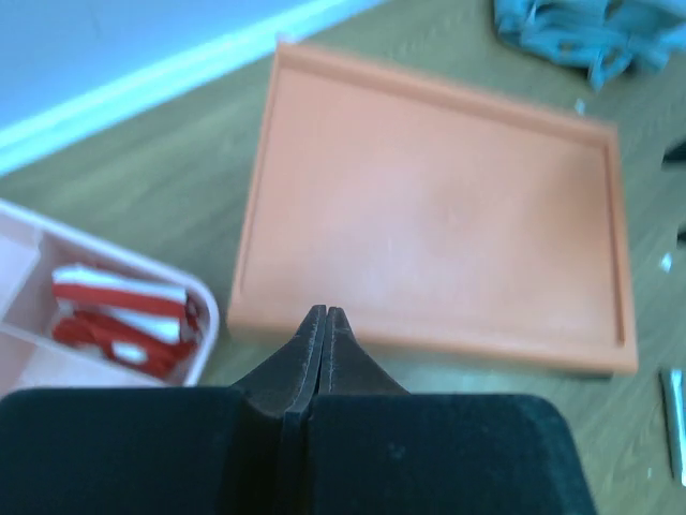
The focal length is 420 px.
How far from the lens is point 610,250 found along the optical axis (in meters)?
0.258

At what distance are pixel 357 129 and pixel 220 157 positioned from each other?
0.575ft

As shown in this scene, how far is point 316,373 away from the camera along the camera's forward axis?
87 mm

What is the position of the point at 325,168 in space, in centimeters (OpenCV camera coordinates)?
(-1.1, -5.0, 22.3)

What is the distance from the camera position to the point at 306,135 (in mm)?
226

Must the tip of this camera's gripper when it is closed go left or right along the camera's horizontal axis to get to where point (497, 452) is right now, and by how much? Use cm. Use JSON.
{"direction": "right", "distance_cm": 1.8}

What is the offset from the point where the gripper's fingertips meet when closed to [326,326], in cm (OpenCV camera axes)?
(0.1, -0.1, -3.0)

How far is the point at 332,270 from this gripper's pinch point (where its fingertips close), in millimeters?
62

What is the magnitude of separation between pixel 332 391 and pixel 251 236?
14.0 cm

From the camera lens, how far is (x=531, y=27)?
0.453 meters

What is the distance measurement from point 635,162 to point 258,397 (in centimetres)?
56.0

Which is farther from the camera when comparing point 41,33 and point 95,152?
point 95,152

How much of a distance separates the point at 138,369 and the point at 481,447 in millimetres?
287

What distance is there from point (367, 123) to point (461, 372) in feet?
0.779

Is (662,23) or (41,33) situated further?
(662,23)

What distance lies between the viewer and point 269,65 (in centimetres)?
39.8

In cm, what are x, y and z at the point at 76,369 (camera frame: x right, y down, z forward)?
(-19.2, 7.6, 29.7)

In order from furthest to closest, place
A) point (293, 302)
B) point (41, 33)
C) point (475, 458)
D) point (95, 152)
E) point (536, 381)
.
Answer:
point (536, 381)
point (95, 152)
point (41, 33)
point (293, 302)
point (475, 458)

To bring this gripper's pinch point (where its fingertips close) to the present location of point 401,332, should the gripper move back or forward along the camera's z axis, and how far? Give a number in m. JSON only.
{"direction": "forward", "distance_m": 0.060}

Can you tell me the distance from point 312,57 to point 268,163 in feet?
0.229

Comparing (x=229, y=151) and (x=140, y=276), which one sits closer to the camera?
(x=140, y=276)

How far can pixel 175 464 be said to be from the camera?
3.0 centimetres

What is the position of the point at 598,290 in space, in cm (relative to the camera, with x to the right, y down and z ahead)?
(15.1, 1.6, 24.8)

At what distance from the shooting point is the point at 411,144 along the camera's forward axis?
0.240 metres

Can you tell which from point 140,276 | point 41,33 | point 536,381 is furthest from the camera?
point 536,381

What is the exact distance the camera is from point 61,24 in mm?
284

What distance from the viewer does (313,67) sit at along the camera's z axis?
0.235m
